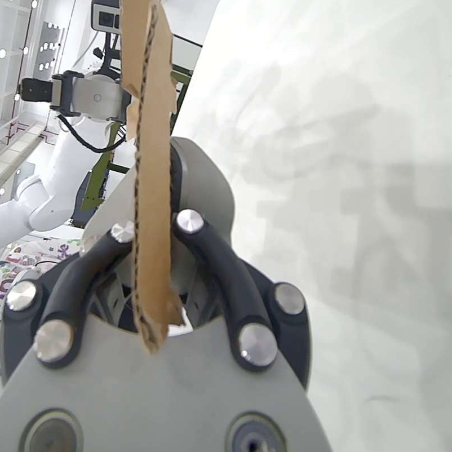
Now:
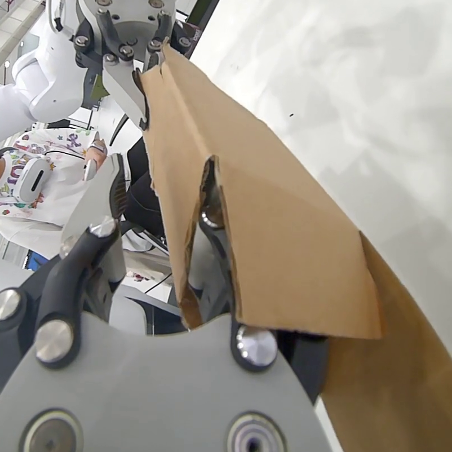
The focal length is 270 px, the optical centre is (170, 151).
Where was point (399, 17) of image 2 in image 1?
[274, 110]
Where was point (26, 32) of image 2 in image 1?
[23, 161]
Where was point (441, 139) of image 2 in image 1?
[307, 177]
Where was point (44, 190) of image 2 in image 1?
hidden
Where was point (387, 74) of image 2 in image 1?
[275, 145]
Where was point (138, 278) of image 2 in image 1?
hidden
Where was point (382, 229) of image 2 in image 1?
[293, 249]
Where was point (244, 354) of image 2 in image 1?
on the gripper
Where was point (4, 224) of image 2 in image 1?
out of view
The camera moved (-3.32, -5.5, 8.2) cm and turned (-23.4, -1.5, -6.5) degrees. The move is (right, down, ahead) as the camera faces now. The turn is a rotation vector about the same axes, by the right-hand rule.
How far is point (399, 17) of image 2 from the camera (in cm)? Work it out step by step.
Match in image 1: (274, 110)
Lens distortion: too large to triangulate
Estimated depth ≈ 20.0 cm
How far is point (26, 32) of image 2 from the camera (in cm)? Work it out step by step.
Match in image 1: (23, 161)
Lens distortion: small
Without the rotation = (23, 161) rotated by (23.4, 1.5, 6.5) degrees = (26, 28)
Shift in y = 28 - 32 = -4 px, too small to triangulate
Estimated depth ≈ 543.5 cm
